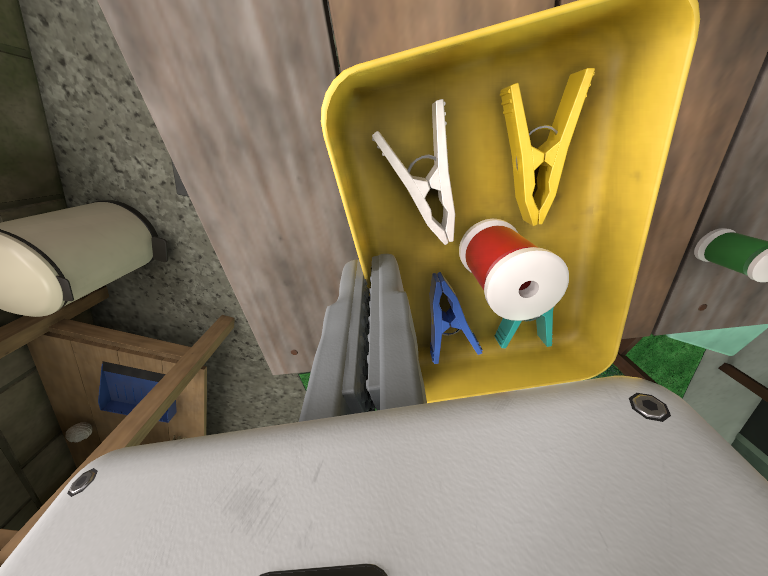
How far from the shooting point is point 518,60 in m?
0.10

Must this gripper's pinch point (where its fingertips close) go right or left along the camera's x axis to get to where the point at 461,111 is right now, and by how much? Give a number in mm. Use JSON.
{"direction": "right", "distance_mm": 36}

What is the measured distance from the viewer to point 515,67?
100mm

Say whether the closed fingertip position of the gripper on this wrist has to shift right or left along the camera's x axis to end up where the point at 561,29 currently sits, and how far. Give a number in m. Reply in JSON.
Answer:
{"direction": "right", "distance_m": 0.064}

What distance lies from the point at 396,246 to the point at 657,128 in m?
0.10

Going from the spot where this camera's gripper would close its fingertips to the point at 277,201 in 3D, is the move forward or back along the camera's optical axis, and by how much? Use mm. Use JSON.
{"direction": "forward", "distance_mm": 64}

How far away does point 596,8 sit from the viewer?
0.248 feet

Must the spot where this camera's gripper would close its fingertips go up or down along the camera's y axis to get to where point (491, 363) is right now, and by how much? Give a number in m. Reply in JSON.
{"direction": "down", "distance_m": 0.061}

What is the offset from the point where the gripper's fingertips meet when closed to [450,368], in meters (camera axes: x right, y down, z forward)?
(0.046, 0.065, 0.019)

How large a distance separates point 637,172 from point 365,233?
0.350 feet

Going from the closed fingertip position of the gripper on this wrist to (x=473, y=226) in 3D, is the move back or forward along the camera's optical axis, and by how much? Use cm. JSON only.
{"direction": "back", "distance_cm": 2.0}

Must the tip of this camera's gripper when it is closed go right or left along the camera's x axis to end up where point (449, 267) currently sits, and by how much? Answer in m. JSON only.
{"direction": "right", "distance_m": 0.039}

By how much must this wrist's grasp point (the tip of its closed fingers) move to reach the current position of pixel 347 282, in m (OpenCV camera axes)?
(-0.010, 0.014, -0.036)

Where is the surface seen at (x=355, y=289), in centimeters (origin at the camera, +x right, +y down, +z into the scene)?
(-1.1, 0.1, 10.4)

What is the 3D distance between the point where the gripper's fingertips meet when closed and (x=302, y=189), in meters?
0.10

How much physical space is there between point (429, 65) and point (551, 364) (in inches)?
6.04

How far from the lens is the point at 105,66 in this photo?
0.77m

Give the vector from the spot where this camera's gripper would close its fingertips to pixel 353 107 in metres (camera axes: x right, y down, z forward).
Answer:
(-0.007, -0.054, -0.040)

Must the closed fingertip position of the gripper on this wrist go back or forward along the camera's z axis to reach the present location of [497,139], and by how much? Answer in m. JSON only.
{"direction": "back", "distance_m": 0.034}

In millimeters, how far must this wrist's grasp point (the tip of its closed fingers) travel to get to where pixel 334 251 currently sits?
93
